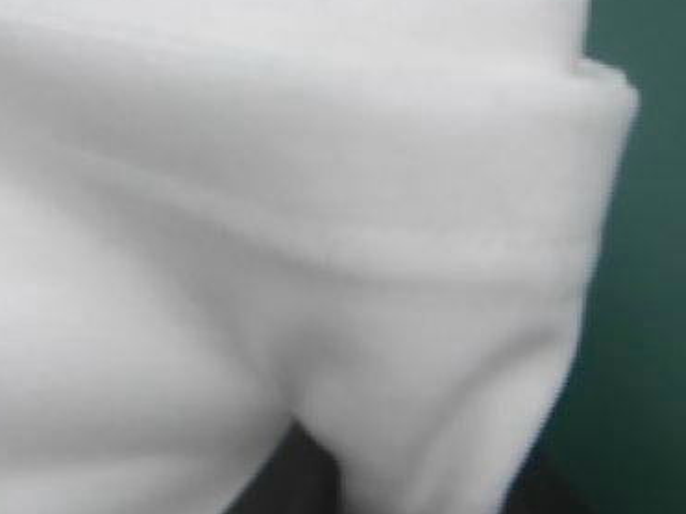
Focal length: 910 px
**What's the camera's distance to the spot at column 666, row 196?
A. 7.9 centimetres B. 16.5 centimetres**
B

**What is the distance between the camera and the spot at column 87, row 241?
A. 12.7 centimetres B. 6.2 centimetres**
A

**Estimate depth: the spot at column 638, row 398.
A. 82.7 centimetres B. 48.2 centimetres C. 28.1 centimetres D. 16.4 centimetres**
D

**Please determine how far apart the spot at column 638, row 398 and the spot at column 675, row 121 are.
A. 19.6 centimetres B. 10.0 centimetres C. 5.1 centimetres**
C

**How much distance separates the camera from the spot at column 405, row 446?
A. 10.2 centimetres B. 6.8 centimetres**
A

**Is the spot at column 635, row 13 nearer the camera than the spot at column 106, row 355 is?
A. Yes B. No**
B

**how far away is the spot at column 675, row 121 from the camera in this shot
A. 16.6 centimetres B. 7.8 centimetres**
A

